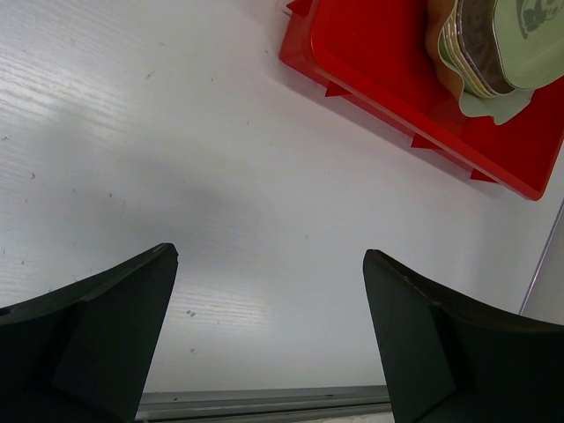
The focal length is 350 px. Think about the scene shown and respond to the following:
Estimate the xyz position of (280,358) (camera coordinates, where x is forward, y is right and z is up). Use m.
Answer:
(0.399, -0.002, -0.166)

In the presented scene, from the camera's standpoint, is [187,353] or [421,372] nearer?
[421,372]

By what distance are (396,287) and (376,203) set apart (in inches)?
12.92

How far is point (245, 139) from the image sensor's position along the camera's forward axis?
0.316m

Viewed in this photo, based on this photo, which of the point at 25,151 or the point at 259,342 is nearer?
the point at 25,151

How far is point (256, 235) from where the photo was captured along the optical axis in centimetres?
34.5

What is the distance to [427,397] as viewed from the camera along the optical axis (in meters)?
0.083

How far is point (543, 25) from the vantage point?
372 mm

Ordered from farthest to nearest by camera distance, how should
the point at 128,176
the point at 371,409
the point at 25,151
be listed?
the point at 371,409 → the point at 128,176 → the point at 25,151

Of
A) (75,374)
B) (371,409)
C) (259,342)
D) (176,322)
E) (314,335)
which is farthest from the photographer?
(371,409)

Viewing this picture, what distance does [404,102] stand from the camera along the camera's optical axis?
30.4 cm

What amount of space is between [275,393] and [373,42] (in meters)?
0.410

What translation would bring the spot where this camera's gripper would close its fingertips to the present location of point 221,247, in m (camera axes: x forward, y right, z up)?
(0.178, -0.051, -0.014)

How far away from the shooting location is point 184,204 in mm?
300

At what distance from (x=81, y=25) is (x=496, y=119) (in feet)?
1.417

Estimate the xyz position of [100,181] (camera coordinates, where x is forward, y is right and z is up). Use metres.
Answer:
(0.262, -0.139, 0.025)

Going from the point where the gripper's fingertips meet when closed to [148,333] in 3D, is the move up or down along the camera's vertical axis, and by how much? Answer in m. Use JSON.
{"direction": "down", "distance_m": 0.025}

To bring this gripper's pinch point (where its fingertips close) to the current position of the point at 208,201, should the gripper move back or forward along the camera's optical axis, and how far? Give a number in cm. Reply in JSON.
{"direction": "forward", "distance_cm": 16.1}

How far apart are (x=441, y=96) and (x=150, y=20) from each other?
0.349 metres

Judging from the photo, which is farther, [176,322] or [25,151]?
[176,322]

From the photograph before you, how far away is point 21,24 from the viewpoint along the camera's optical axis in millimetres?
219

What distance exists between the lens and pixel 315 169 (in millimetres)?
364

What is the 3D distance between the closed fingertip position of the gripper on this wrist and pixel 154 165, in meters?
0.173

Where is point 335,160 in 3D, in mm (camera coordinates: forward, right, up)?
(374, 58, 58)

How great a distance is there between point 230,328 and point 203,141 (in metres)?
0.189

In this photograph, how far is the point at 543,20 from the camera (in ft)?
1.215

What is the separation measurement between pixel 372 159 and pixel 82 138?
293 mm
